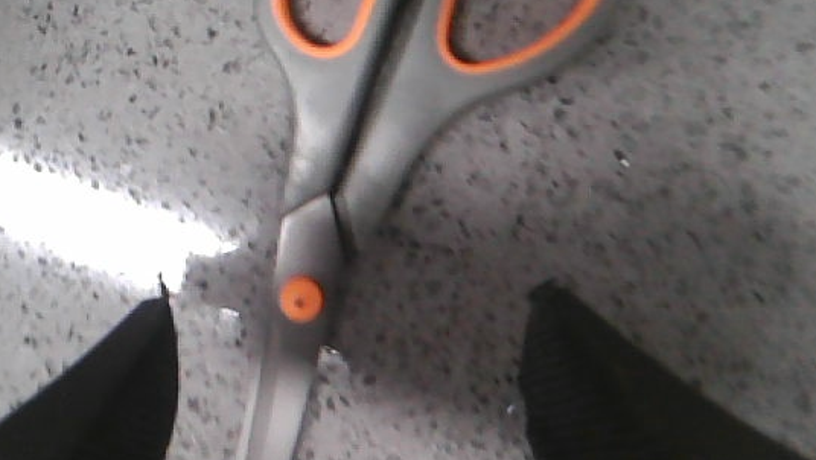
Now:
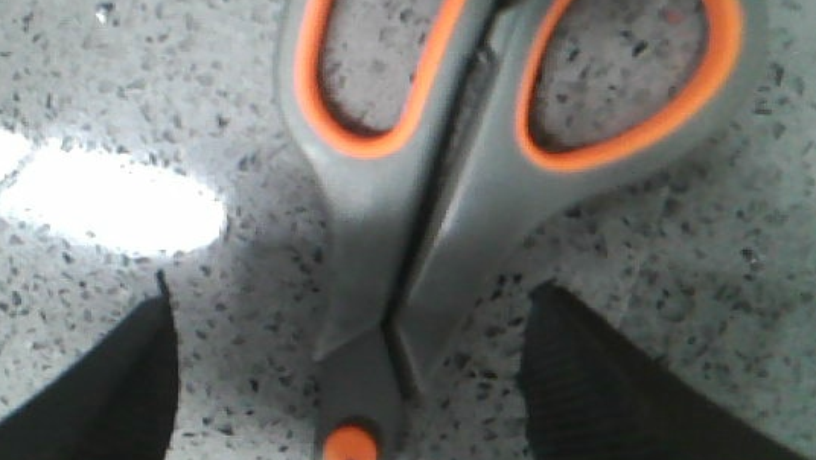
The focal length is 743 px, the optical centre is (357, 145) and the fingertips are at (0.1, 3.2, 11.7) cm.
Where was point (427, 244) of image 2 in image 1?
[368, 131]
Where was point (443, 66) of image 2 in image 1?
out of view
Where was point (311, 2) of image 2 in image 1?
out of view
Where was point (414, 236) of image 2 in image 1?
[358, 123]
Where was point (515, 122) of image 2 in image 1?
[438, 34]
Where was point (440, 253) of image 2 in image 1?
[379, 139]
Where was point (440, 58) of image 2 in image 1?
out of view
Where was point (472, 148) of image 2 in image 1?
[404, 53]
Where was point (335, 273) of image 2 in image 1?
[295, 151]
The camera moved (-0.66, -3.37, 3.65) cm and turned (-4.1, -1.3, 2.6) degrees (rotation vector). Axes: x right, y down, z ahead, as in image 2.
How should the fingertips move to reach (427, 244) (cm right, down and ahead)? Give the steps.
Match in image 1: (368, 131)
Lens distortion: small
Corrected for the turn = (368, 131) rotated by (4.1, 1.3, -2.6) degrees = (383, 77)
Disparity in y = 77 - 244 = -167 px
Pixels from centre = 77 - 145 = -68 px
Depth = (focal length * move down - pixels from centre * move ahead) / disparity = (743 * (-3.37) - (-68) * 3.65) / (-167) = (-2503.91 - (-248.2)) / (-167) = -2255.71 / (-167) = 13.5 cm
Right of the camera = (x - centre x) * depth / focal length = (427 - 357) * 13.5 / 743 = 1.3 cm
Down from the camera = (y - centre y) * depth / focal length = (244 - 145) * 13.5 / 743 = 1.8 cm
Offset = (right, down, depth) - fingertips = (1.3, 1.8, 13.5) - (0.1, 3.2, 11.7) = (1.2, -1.4, 1.8) cm
Between the fingers? no
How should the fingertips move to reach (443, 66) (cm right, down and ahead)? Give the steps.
Match in image 1: out of view, so can't triangulate
Depth by eye: about 12.6 cm
Right of the camera = (x - centre x) * depth / focal length = (443 - 357) * 12.6 / 743 = 1.5 cm
Down from the camera = (y - centre y) * depth / focal length = (66 - 145) * 12.6 / 743 = -1.3 cm
Offset = (right, down, depth) - fingertips = (1.5, -1.3, 12.6) - (0.1, 3.2, 11.7) = (1.4, -4.5, 0.9) cm
Between the fingers? no
